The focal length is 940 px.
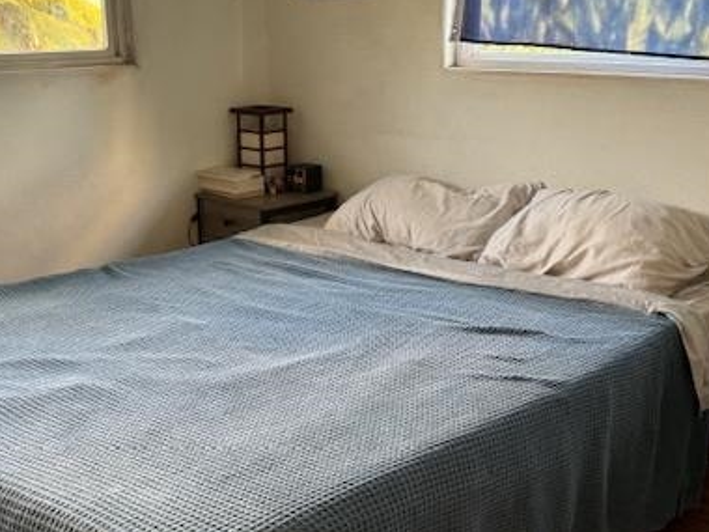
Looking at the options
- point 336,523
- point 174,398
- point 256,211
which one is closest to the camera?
point 336,523

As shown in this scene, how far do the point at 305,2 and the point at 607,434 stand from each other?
219 cm

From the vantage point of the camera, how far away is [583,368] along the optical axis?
2.10 m

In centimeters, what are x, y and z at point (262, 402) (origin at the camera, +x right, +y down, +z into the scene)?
(-19, 28, 192)

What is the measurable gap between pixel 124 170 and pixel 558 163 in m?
1.56

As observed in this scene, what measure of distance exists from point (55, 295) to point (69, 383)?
2.33ft

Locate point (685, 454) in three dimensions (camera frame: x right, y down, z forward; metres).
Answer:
(0.85, 0.48, 2.46)

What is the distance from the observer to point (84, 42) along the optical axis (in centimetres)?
330

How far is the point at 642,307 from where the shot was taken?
7.99 feet

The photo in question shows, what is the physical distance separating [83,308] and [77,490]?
3.45 feet

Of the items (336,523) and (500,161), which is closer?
(336,523)

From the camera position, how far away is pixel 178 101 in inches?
141

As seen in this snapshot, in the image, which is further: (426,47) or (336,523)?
(426,47)

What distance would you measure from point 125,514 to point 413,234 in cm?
175

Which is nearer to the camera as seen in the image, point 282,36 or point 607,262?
point 607,262

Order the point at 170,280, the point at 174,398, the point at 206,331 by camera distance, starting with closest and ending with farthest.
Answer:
the point at 174,398, the point at 206,331, the point at 170,280

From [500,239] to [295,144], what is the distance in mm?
1230

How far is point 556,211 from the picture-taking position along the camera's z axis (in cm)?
283

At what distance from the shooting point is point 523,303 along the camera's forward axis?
2.53 meters

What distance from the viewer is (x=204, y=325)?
94.3 inches

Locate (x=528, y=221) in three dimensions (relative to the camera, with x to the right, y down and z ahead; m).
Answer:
(0.52, -0.13, 2.86)

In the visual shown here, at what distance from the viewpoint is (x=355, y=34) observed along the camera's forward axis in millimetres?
3477

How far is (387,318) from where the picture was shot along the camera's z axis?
8.00ft
